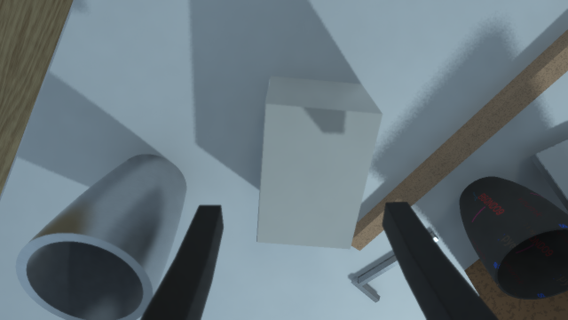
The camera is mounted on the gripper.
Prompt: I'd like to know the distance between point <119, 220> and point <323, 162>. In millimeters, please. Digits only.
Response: 100

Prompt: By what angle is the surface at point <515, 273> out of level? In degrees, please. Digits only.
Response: 88

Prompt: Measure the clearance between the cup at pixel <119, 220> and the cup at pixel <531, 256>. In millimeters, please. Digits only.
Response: 176

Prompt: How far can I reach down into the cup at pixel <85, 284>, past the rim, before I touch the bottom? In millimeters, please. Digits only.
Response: 78

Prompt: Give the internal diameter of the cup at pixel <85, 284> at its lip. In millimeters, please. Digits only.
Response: 53

